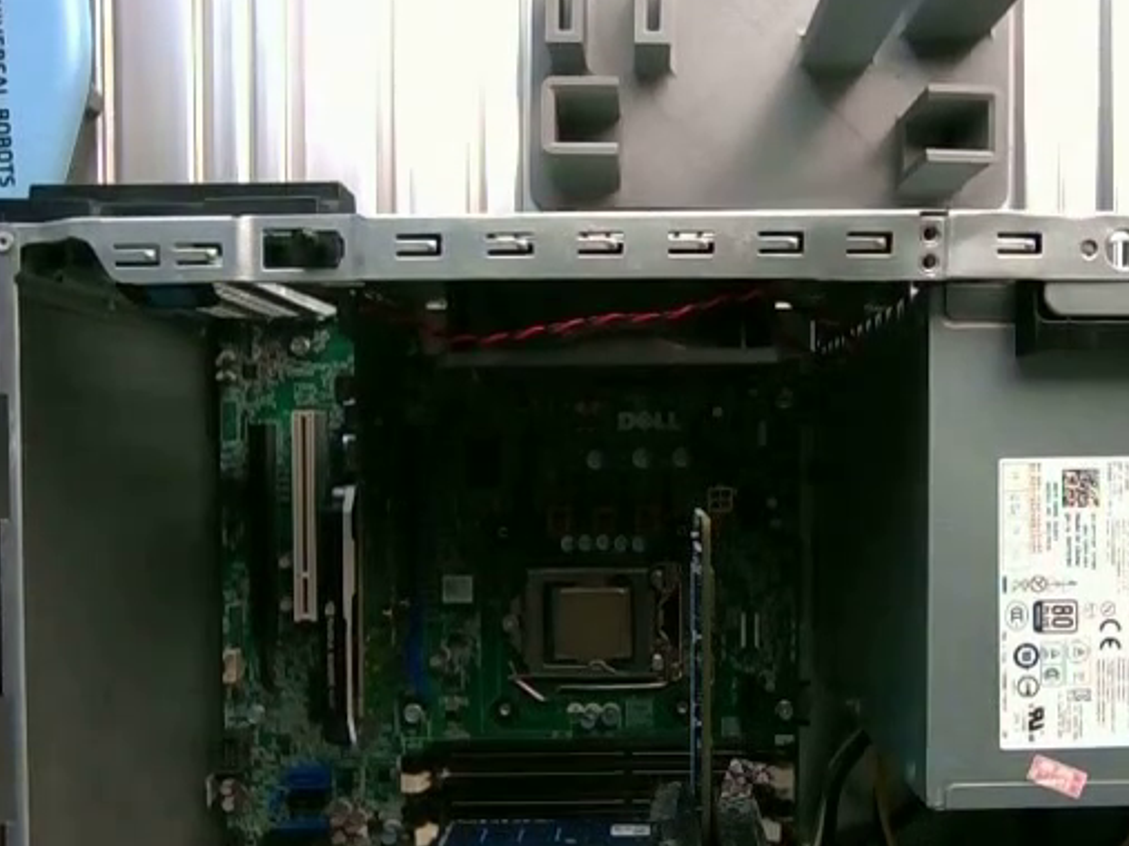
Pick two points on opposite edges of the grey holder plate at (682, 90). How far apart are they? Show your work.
True span ≈ 21.0 cm
Opposite edges: (526, 70), (1009, 70)
Span in pixels = 1009 - 526 = 483 px
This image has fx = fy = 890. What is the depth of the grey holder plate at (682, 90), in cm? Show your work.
Depth = focal length * true span / span in pixels = 890 * 21.0 / 483 = 38.7 cm
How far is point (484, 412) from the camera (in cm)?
36.9
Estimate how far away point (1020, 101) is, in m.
0.38
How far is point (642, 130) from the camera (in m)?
0.38
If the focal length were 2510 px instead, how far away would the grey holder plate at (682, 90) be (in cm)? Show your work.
Depth = focal length * true span / span in pixels = 2510 * 21.0 / 483 = 109.1 cm
